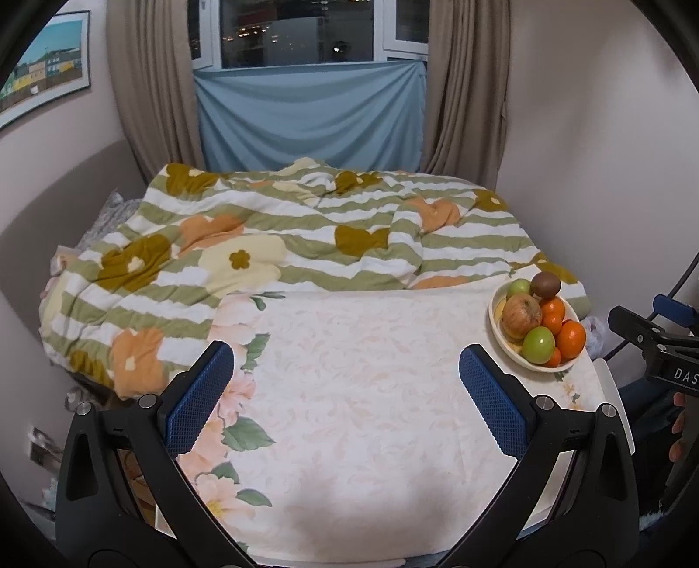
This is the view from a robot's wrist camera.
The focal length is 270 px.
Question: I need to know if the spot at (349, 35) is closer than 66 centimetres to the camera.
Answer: no

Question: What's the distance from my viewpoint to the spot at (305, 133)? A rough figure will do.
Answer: 139 centimetres

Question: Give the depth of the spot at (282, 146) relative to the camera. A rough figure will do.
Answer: 142 centimetres

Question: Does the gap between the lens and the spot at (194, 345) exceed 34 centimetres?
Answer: yes

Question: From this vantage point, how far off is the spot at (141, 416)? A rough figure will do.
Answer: 5 centimetres

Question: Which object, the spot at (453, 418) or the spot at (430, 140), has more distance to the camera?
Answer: the spot at (430, 140)

